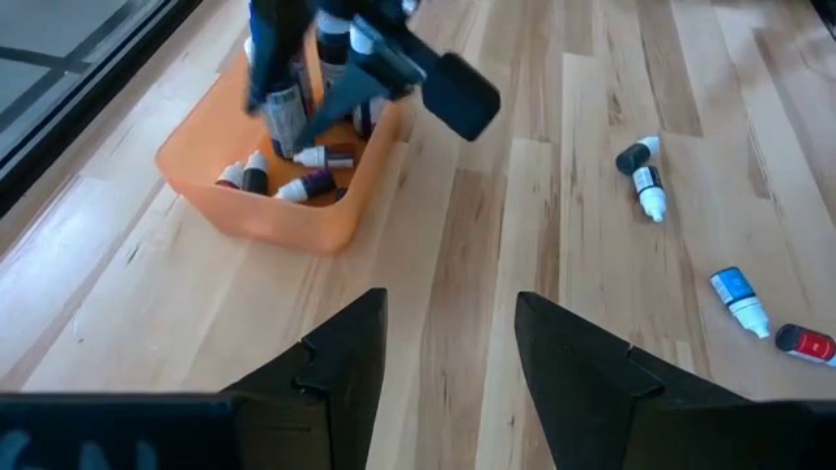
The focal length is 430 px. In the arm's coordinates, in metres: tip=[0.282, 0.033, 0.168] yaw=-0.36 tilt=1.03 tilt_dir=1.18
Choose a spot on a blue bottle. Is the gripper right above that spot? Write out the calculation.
Blue bottle: at (739, 297)
Where the gripper would land: (428, 456)
Error right in the picture ≈ 0.212 m
Error up in the picture ≈ 0.094 m
Picture right, in the arm's axes = (cos(yaw), sin(yaw)) = (cos(-0.36), sin(-0.36)) = (0.936, -0.352)
Picture up, in the arm's axes = (-sin(yaw), cos(yaw)) = (0.352, 0.936)
Move = error right × picture right + error up × picture up = 0.212 × (0.936, -0.352) + 0.094 × (0.352, 0.936) = (0.232, 0.013) m
Target = tip + move = (0.282, 0.033) + (0.232, 0.013) = (0.514, 0.046) m
Length of the move = √(0.232² + 0.013²) = 0.232 m
Lined up (within 0.02 m)? 0.232 ≥ 0.02, so no
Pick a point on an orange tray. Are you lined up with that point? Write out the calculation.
Orange tray: at (268, 216)
Where the gripper would land: (428, 456)
Error right in the picture ≈ -0.103 m
Error up in the picture ≈ 0.127 m
Picture right, in the arm's axes = (cos(yaw), sin(yaw)) = (cos(-0.36), sin(-0.36)) = (0.936, -0.352)
Picture up, in the arm's axes = (-sin(yaw), cos(yaw)) = (0.352, 0.936)
Move = error right × picture right + error up × picture up = -0.103 × (0.936, -0.352) + 0.127 × (0.352, 0.936) = (-0.052, 0.155) m
Target = tip + move = (0.282, 0.033) + (-0.052, 0.155) = (0.230, 0.188) m
Length of the move = √((-0.052)² + 0.155²) = 0.163 m
Lined up (within 0.02 m)? 0.163 ≥ 0.02, so no
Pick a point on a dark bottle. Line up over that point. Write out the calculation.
Dark bottle: at (643, 176)
Where the gripper would land: (428, 456)
Error right in the picture ≈ 0.174 m
Error up in the picture ≈ 0.198 m
Picture right, in the arm's axes = (cos(yaw), sin(yaw)) = (cos(-0.36), sin(-0.36)) = (0.936, -0.352)
Picture up, in the arm's axes = (-sin(yaw), cos(yaw)) = (0.352, 0.936)
Move = error right × picture right + error up × picture up = 0.174 × (0.936, -0.352) + 0.198 × (0.352, 0.936) = (0.233, 0.124) m
Target = tip + move = (0.282, 0.033) + (0.233, 0.124) = (0.515, 0.157) m
Length of the move = √(0.233² + 0.124²) = 0.264 m
Lined up before moving (within 0.02 m)? 0.264 ≥ 0.02, so no
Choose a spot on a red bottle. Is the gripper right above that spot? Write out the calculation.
Red bottle: at (807, 342)
Where the gripper would land: (428, 456)
Error right in the picture ≈ 0.242 m
Error up in the picture ≈ 0.062 m
Picture right, in the arm's axes = (cos(yaw), sin(yaw)) = (cos(-0.36), sin(-0.36)) = (0.936, -0.352)
Picture up, in the arm's axes = (-sin(yaw), cos(yaw)) = (0.352, 0.936)
Move = error right × picture right + error up × picture up = 0.242 × (0.936, -0.352) + 0.062 × (0.352, 0.936) = (0.248, -0.027) m
Target = tip + move = (0.282, 0.033) + (0.248, -0.027) = (0.530, 0.006) m
Length of the move = √(0.248² + (-0.027)²) = 0.249 m
Lined up (within 0.02 m)? 0.249 ≥ 0.02, so no
